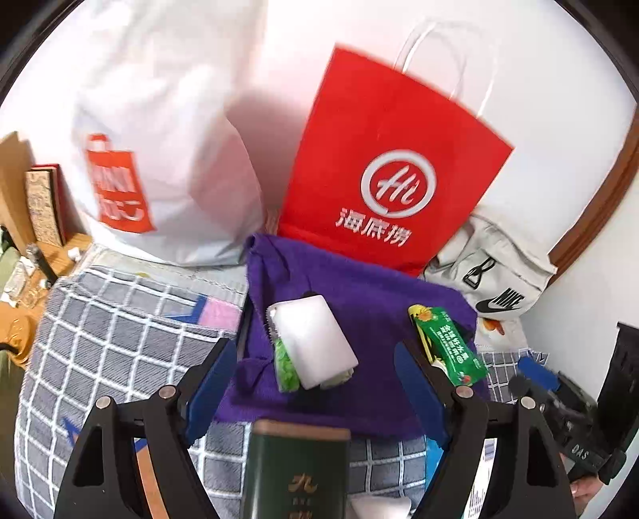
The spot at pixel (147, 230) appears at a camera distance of 0.19 m.
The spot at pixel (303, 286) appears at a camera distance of 0.31 m.
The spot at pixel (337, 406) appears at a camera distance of 0.23 m.
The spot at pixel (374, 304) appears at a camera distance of 0.33 m.
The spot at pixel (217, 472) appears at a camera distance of 0.16 m.
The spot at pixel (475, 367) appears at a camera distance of 0.26 m.
